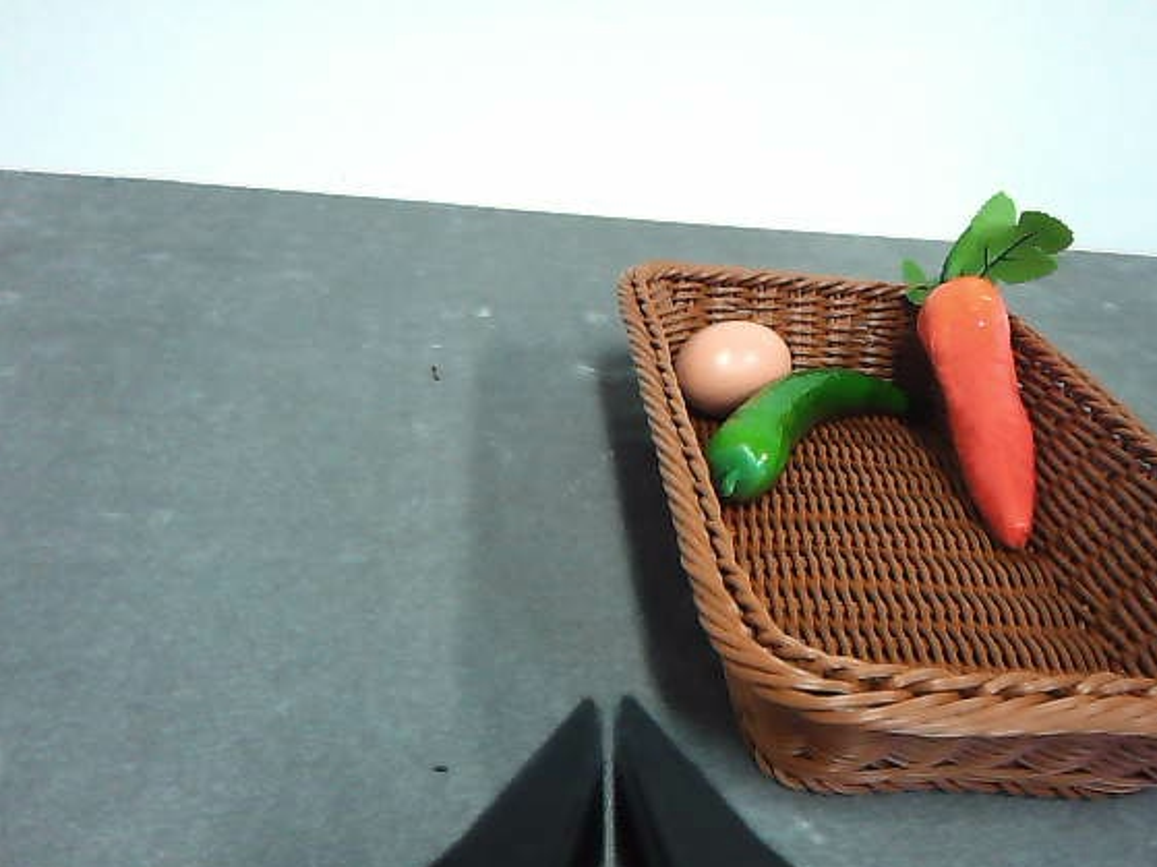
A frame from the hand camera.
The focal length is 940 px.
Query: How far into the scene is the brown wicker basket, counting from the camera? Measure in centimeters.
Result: 35.4 cm
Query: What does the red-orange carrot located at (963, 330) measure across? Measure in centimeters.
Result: 3.0 cm
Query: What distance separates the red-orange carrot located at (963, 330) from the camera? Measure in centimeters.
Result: 42.8 cm
